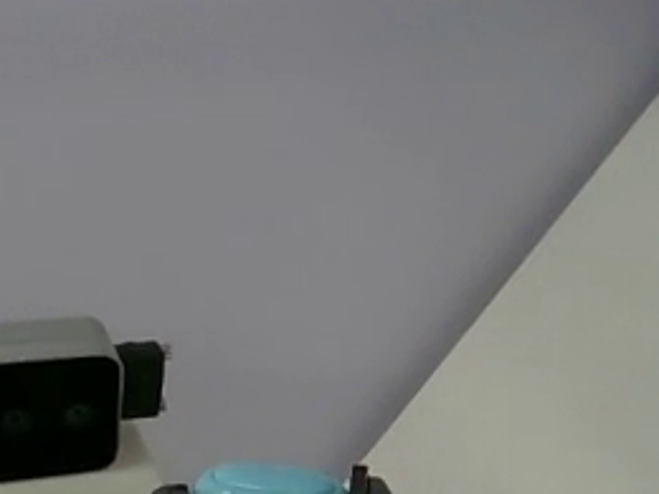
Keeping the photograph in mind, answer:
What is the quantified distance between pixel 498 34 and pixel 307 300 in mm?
244

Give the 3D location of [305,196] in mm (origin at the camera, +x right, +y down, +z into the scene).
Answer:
(-18, -36, 755)

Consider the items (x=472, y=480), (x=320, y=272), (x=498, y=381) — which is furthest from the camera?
(x=320, y=272)

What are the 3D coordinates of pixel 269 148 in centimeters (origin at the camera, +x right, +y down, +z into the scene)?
(-4.4, -7.0, 74.2)

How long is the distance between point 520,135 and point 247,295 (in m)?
0.24

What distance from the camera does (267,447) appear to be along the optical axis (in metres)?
0.78

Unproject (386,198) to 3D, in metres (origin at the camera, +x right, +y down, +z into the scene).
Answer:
(0.043, -0.035, 0.773)

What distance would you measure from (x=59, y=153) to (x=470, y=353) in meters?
0.33

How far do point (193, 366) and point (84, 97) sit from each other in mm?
209

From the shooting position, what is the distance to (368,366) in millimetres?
790

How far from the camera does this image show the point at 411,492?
69.1cm

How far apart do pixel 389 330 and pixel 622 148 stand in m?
0.23

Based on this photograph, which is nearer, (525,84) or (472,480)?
(472,480)

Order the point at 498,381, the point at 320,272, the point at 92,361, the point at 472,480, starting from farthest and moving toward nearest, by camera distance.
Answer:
the point at 320,272 → the point at 498,381 → the point at 472,480 → the point at 92,361

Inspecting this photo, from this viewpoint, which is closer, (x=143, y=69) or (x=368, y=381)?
(x=143, y=69)

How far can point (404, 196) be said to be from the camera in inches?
30.56

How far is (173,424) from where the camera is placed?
29.72 inches

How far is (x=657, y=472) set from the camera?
1.697 feet

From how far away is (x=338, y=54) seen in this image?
0.75m

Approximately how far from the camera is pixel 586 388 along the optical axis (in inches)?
24.23

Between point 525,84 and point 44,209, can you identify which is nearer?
point 44,209

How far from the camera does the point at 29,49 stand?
2.255 ft

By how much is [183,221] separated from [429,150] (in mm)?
194
